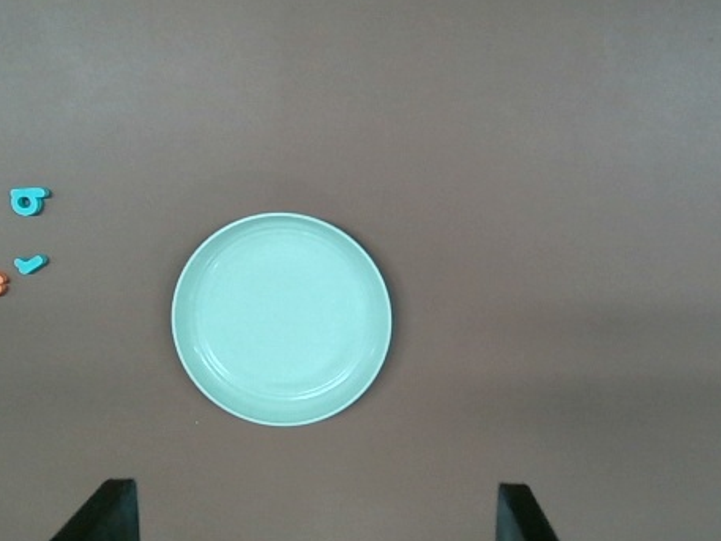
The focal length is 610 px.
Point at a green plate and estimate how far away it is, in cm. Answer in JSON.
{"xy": [283, 319], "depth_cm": 57.2}
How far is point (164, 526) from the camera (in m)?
0.62
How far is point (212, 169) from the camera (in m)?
0.55
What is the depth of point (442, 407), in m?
0.59
